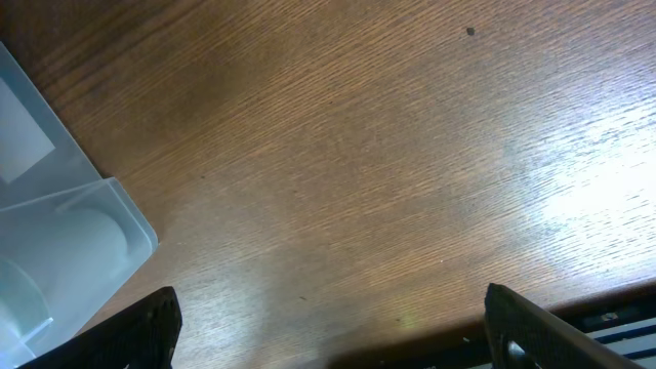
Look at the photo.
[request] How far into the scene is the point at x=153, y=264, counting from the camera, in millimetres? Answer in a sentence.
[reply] The distance from the camera to the point at x=153, y=264 is 301 millimetres.
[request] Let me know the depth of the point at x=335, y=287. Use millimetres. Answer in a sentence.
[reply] Relative to the camera, the point at x=335, y=287 sits at a depth of 277 millimetres.
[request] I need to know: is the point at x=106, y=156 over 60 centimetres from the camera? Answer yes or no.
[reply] No
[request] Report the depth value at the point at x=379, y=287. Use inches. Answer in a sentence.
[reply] The camera is separated from the point at x=379, y=287 by 10.6 inches.
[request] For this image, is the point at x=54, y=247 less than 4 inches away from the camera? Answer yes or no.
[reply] No
